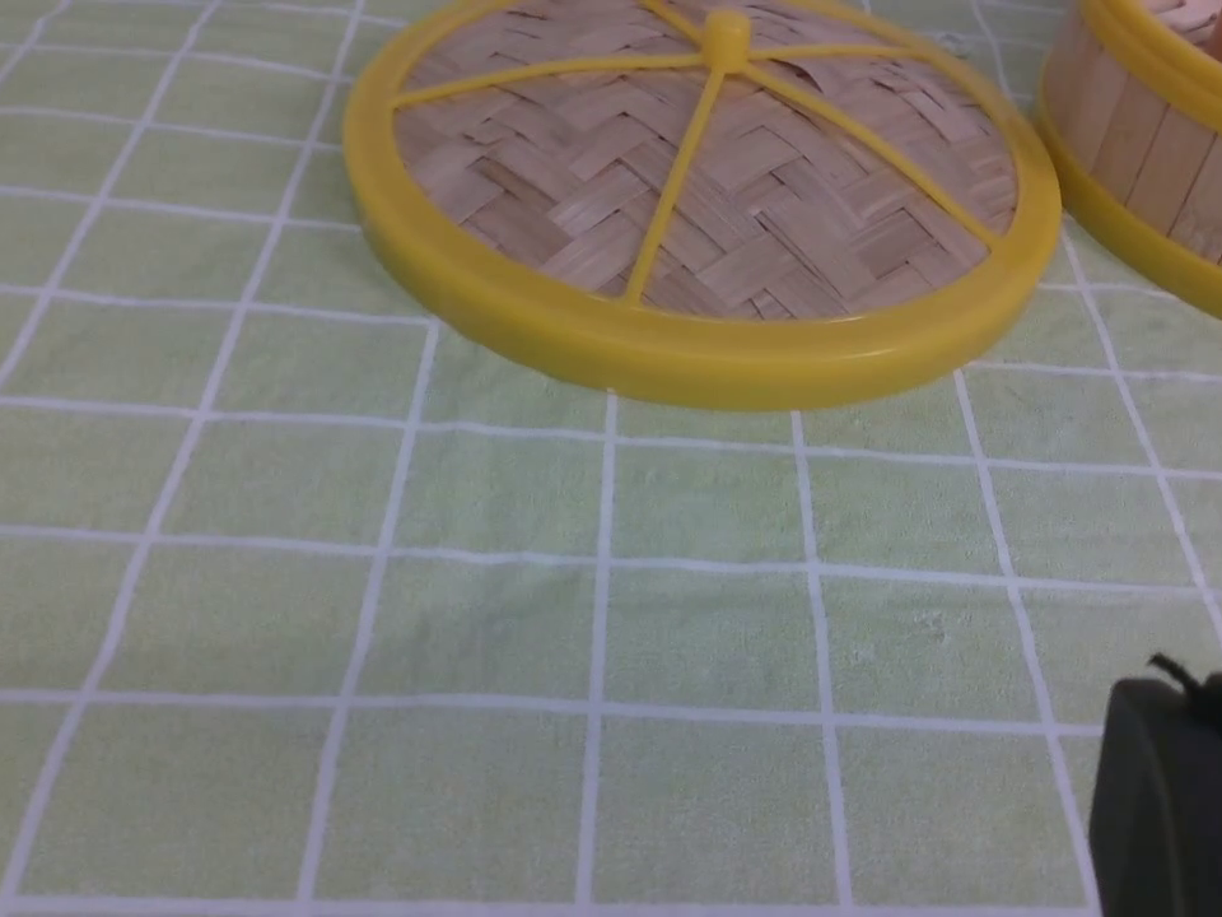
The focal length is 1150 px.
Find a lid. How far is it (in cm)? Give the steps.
Position in the image: (732, 167)
Opposite edges: (362, 203), (1057, 203)
Span in pixels = 1057 - 362 = 695 px
Actual span ~ 20.8 cm
Depth = focal length * actual span / span in pixels = 1150 * 20.8 / 695 = 34.4 cm
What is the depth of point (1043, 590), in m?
0.269
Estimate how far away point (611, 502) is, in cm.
26.9
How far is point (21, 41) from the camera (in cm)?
37.2
